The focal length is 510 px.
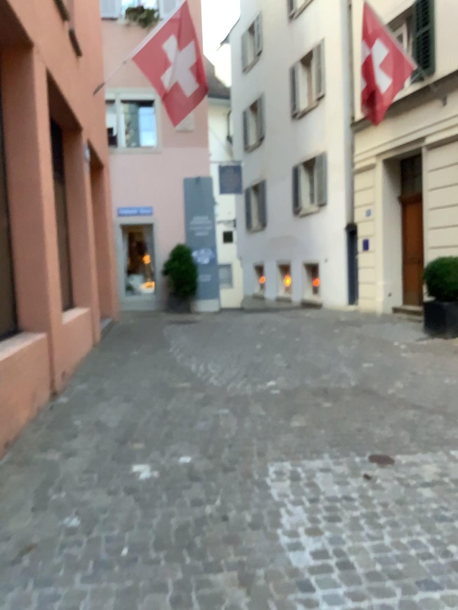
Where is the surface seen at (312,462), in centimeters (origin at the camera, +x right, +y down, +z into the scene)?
(56, 109, 339)

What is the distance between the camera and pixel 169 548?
7.59ft

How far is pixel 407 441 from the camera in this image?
386 cm

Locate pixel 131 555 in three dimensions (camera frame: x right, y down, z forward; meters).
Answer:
(-0.43, 1.13, 2.24)

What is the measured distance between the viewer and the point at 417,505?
284cm

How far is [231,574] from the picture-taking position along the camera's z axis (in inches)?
84.5

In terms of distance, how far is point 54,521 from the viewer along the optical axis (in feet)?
8.28

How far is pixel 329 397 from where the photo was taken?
4891mm

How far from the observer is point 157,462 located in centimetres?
329

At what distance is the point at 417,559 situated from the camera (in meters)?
2.31

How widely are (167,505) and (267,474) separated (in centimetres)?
72

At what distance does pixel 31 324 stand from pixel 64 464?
1.64m

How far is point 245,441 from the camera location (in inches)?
147

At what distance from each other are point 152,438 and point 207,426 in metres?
0.48

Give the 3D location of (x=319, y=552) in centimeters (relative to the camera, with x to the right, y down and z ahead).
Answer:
(42, 116, 233)
